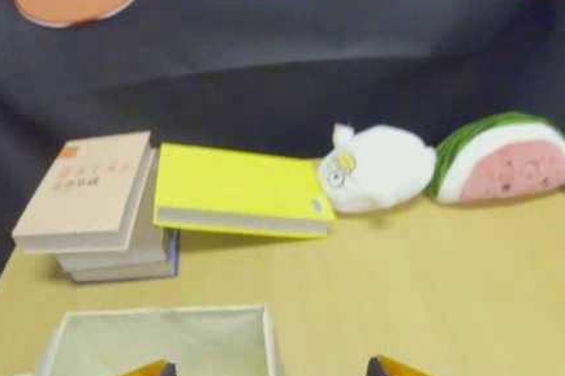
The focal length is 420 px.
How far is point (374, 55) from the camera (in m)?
0.738
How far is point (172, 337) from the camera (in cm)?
36.0
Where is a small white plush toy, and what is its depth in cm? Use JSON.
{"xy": [376, 169], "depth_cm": 60.4}
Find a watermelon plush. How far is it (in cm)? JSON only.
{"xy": [504, 156], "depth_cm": 57.9}
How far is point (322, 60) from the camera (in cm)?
73.7
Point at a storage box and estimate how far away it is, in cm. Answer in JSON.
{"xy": [215, 341], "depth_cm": 36.6}
